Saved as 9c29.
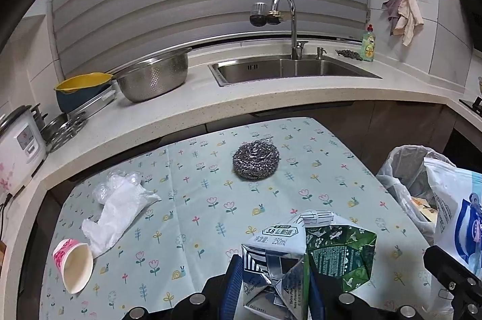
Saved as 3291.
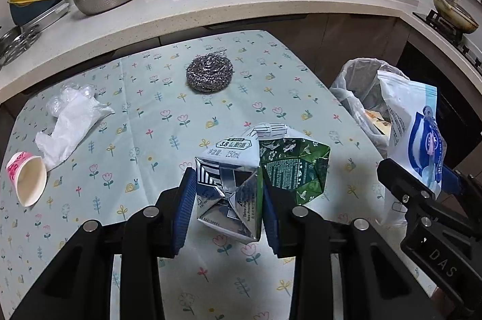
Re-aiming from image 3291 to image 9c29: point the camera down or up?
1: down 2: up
2
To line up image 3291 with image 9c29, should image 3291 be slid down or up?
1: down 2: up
1
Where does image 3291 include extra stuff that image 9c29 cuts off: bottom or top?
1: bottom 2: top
1
